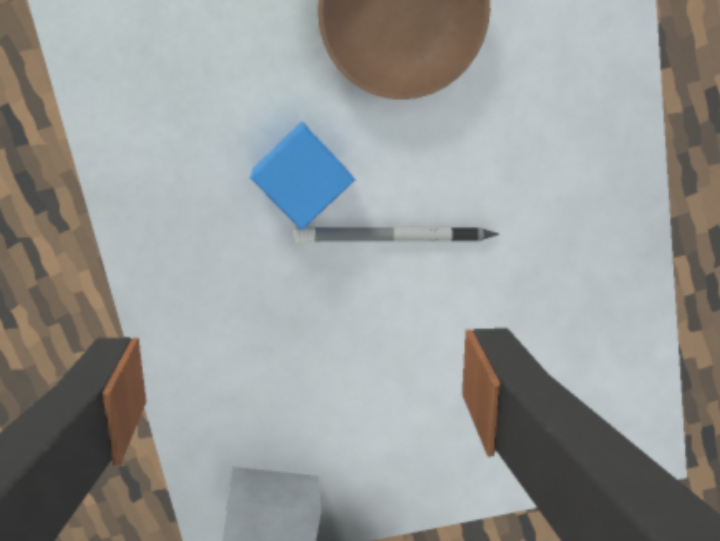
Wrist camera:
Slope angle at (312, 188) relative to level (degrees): 0
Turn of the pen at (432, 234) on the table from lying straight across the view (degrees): 2
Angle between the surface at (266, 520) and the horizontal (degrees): 0
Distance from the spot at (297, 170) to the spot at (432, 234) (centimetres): 10.8
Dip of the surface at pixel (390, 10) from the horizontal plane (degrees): 0
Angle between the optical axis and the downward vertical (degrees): 18
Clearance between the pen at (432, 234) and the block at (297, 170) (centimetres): 0.7
